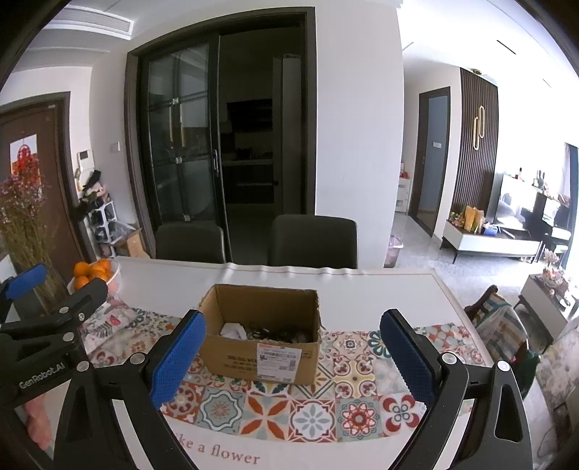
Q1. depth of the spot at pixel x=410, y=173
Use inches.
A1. 129.8 in

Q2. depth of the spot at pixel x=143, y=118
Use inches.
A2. 52.7 in

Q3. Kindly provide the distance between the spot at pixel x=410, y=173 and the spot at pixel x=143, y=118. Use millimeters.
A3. 3847 mm

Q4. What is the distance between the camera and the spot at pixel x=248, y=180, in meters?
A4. 3.392 m

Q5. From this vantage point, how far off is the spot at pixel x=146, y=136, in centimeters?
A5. 142.1 cm

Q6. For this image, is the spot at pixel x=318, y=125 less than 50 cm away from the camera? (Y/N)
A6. N

